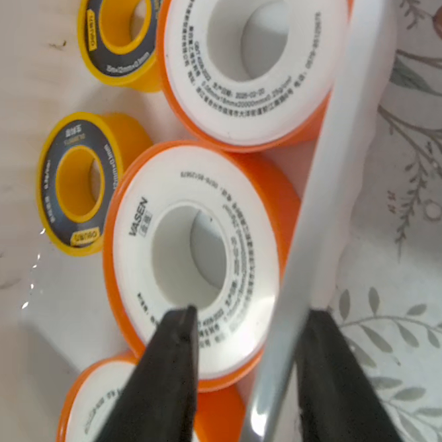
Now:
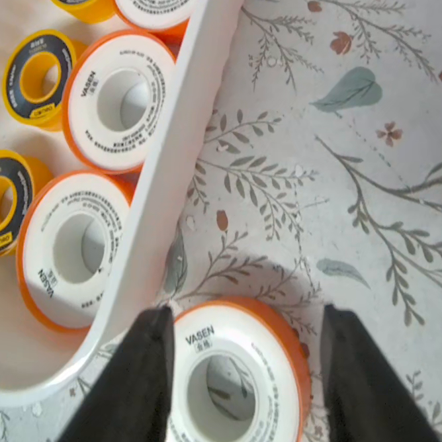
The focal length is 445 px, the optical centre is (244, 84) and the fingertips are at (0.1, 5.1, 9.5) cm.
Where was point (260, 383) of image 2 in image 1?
out of view
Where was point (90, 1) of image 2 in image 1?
[137, 74]
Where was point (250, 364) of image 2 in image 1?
out of view
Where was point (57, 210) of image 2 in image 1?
[103, 408]
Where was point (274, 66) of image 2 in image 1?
[438, 220]
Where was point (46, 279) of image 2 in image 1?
out of view
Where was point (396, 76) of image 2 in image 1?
out of view
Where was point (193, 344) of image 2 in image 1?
out of view
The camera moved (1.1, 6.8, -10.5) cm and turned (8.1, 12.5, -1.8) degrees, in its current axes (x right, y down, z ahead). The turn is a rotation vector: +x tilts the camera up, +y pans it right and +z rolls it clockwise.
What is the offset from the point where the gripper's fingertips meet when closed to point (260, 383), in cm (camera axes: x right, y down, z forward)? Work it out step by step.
Same point in image 1: out of view, so can't triangulate
Estimated depth ≈ 18.7 cm
Right of the camera ≈ 0.7 cm
Down from the camera ≈ 11.8 cm
Offset = (right, down, depth) - fingertips = (0.7, 11.8, 18.7) - (0.1, 5.1, 9.5) = (0.6, 6.7, 9.2) cm
Is that point where the fingertips would close? no
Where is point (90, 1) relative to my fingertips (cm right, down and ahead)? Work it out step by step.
Same point in image 1: (137, 74)
Lens distortion: small
Without the rotation = (137, 74) rotated by (-8.1, -12.5, 1.8) degrees = (25, 134)
Disparity in y = 134 - 1 = 133 px
Pixels from centre = 134 - 84 = 50 px
Depth = (focal length × move down - pixels from centre × move ahead) / disparity = (445 × 6.8 - 50 × (-10.5)) / 133 = (3026 - (-525)) / 133 = 3551 / 133 = 26.7 cm
Right of the camera ≈ -9.2 cm
Down from the camera ≈ -4.7 cm
Offset = (right, down, depth) - fingertips = (-9.2, -4.7, 26.7) - (0.1, 5.1, 9.5) = (-9.3, -9.8, 17.2) cm
Is that point where the fingertips would close? no
